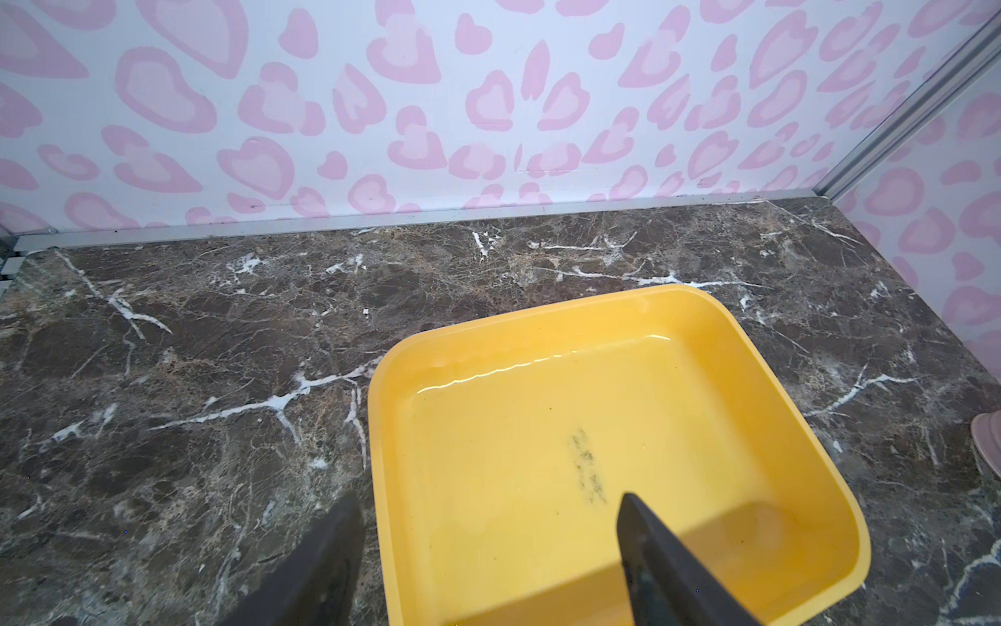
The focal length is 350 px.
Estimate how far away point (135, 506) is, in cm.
27.2
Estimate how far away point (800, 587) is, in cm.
25.5
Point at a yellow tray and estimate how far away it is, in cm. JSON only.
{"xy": [544, 409], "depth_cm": 34.4}
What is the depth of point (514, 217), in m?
0.48
